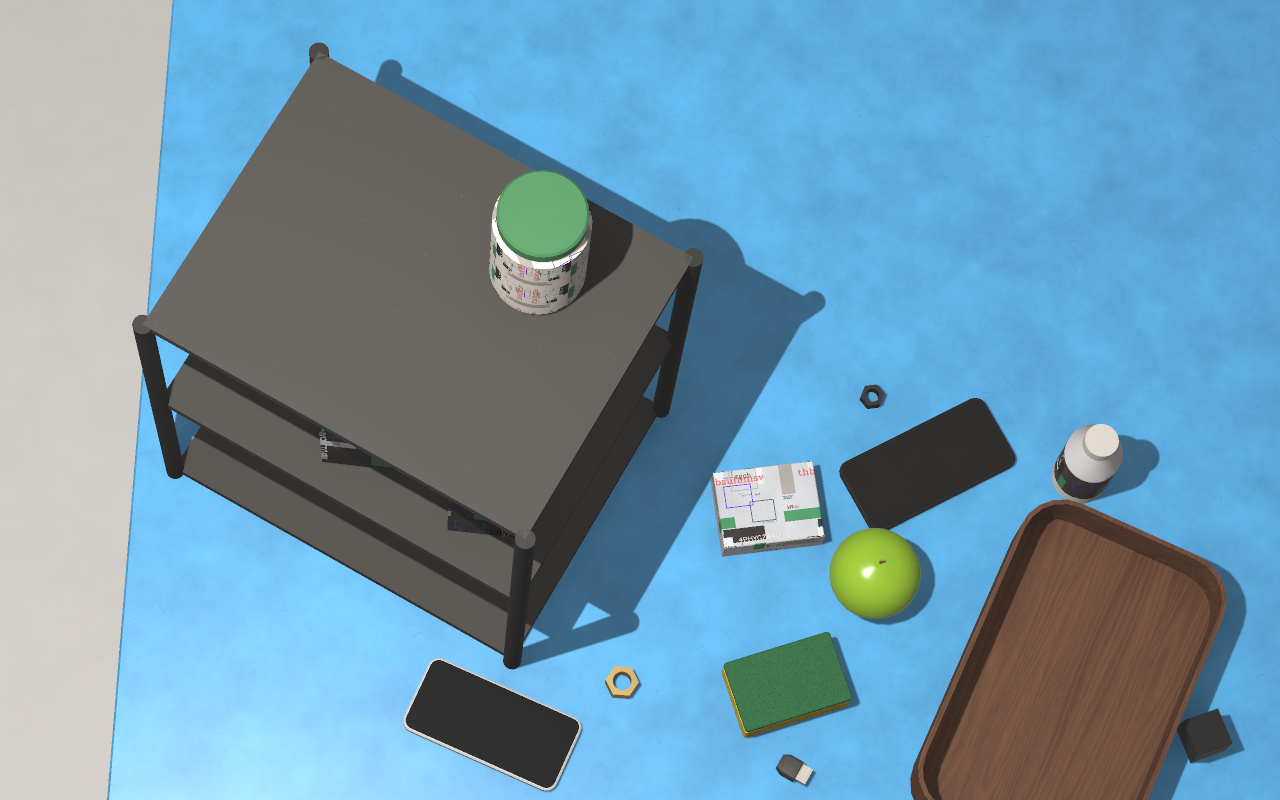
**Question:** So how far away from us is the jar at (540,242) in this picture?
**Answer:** 2.75 m or so.

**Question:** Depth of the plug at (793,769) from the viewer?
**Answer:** Looks like 3.18 m.

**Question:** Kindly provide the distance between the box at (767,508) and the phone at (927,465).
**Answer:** Estimated: 0.16 m.

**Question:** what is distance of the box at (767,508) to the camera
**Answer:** It's roughly 3.23 m from the lens.

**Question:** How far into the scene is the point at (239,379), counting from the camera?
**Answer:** 2.85 m.

